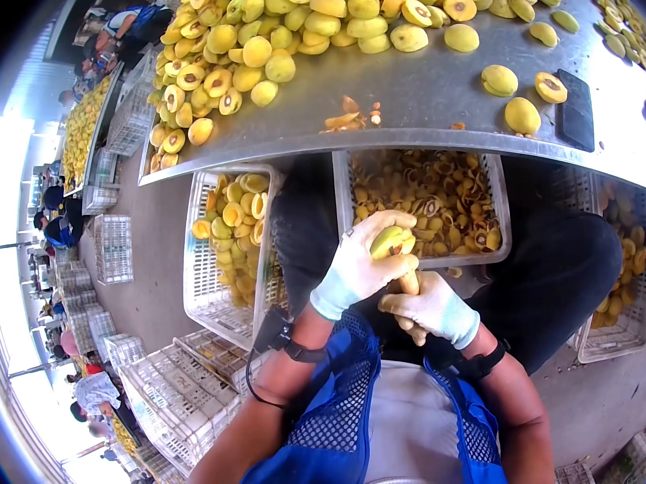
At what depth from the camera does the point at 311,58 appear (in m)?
0.420

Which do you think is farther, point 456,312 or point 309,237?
point 309,237

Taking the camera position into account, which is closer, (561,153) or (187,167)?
(561,153)

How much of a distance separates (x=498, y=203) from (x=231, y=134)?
586 mm

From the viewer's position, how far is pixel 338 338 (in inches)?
16.24

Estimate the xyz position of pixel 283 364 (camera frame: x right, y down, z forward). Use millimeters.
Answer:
(-60, 174, 323)

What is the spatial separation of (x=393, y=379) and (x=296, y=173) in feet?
1.694

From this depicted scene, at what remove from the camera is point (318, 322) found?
320mm

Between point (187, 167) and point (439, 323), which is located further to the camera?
point (187, 167)

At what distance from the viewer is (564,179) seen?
0.432 meters

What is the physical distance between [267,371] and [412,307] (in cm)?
22.8

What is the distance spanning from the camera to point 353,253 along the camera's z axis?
28.4 centimetres

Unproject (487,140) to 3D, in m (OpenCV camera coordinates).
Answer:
(0.209, -0.136, 0.250)

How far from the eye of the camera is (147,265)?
1.391 m

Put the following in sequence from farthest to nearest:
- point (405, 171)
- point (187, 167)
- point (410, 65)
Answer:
point (405, 171), point (187, 167), point (410, 65)

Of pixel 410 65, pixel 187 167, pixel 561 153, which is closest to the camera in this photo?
pixel 561 153

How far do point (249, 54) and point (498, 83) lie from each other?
0.445m

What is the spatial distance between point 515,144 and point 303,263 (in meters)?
0.427

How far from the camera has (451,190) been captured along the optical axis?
50.3 centimetres

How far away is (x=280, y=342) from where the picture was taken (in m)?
0.319

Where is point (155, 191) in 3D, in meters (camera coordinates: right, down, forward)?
(-1.083, -0.331, 1.308)

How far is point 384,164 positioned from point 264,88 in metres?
0.335

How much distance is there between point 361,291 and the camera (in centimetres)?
28.7
